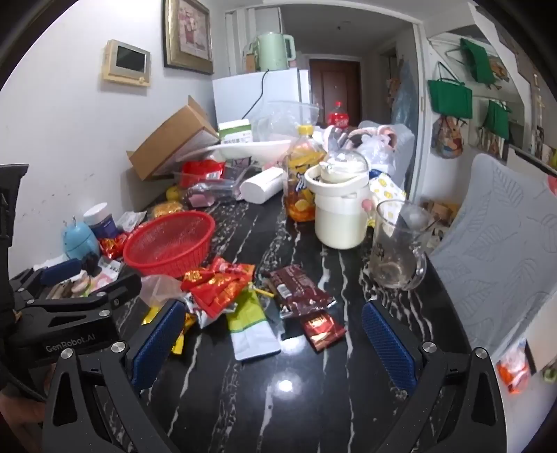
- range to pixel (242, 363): 8.3 in.
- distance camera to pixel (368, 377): 7.1 in.
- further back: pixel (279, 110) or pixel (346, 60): Pixel (346, 60).
